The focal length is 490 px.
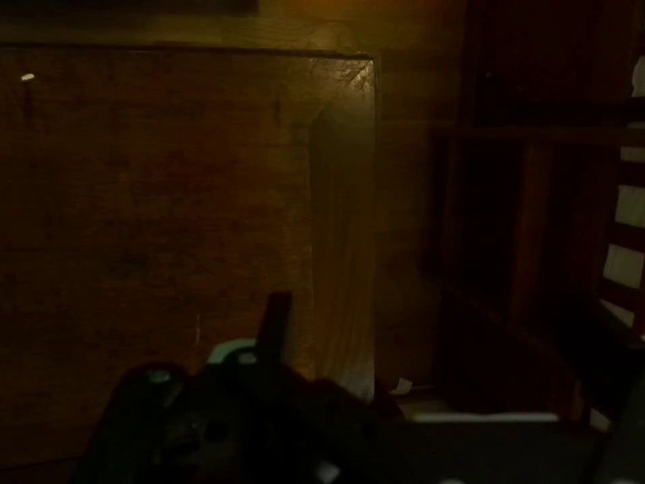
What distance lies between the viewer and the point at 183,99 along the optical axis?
39.0 centimetres

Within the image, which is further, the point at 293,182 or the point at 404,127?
the point at 404,127

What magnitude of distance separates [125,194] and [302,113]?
15.6cm

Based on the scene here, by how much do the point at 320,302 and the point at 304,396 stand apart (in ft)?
1.173

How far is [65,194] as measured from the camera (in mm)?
390

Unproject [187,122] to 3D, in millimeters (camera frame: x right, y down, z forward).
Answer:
(-106, -95, 395)

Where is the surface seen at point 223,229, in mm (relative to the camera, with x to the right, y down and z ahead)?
(-83, -10, 419)

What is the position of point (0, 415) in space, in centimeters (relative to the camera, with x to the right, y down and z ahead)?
(-26.6, 14.3, 41.5)

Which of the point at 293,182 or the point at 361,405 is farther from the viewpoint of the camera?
the point at 293,182

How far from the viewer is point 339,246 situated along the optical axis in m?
0.440

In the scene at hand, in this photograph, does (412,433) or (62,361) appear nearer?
(412,433)

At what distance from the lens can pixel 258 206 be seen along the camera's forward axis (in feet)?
1.378

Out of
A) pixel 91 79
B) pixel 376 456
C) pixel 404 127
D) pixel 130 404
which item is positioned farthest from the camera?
pixel 404 127

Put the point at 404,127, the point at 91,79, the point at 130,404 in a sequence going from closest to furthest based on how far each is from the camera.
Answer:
the point at 130,404, the point at 91,79, the point at 404,127

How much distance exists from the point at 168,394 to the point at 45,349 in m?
0.372

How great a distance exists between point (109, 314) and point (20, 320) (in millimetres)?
66

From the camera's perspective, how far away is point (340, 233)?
43.8 cm

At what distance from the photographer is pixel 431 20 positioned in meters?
1.507

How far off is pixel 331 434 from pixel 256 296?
1.179 feet

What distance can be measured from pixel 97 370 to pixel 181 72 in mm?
257

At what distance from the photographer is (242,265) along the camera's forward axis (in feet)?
1.408

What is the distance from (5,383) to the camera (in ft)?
1.348

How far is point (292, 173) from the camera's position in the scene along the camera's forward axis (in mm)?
418
